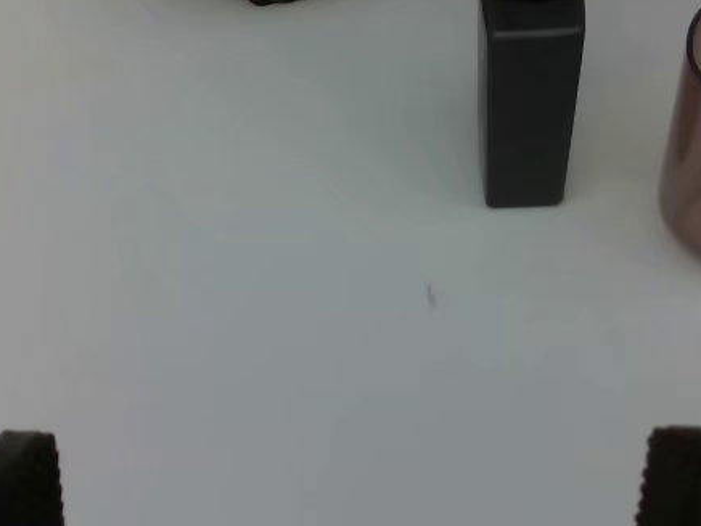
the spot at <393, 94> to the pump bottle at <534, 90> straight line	11.7cm
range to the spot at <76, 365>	40.3cm
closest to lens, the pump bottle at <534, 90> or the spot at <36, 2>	The pump bottle at <534, 90>
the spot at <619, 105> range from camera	45.4cm
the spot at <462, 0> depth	49.9cm
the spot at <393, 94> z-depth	46.9cm
